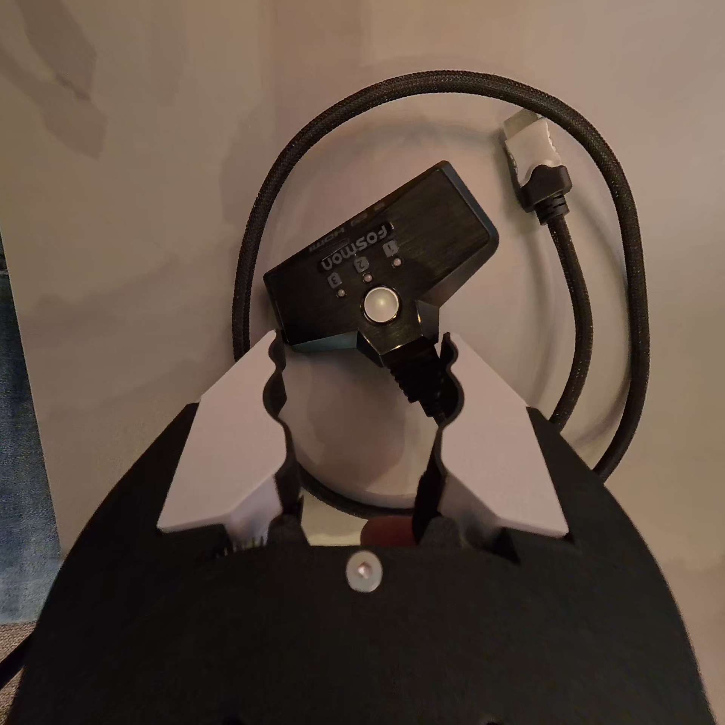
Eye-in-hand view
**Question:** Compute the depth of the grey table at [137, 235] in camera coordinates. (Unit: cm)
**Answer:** The depth is 14.6 cm.

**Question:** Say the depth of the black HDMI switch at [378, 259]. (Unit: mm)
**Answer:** It's about 126 mm away.

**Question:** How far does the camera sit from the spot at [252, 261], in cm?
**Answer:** 13.7 cm.

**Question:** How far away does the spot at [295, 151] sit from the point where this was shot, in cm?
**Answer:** Close to 13.1 cm.

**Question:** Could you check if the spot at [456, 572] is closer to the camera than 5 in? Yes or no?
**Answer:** yes

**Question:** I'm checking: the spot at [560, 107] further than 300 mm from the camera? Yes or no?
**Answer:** no

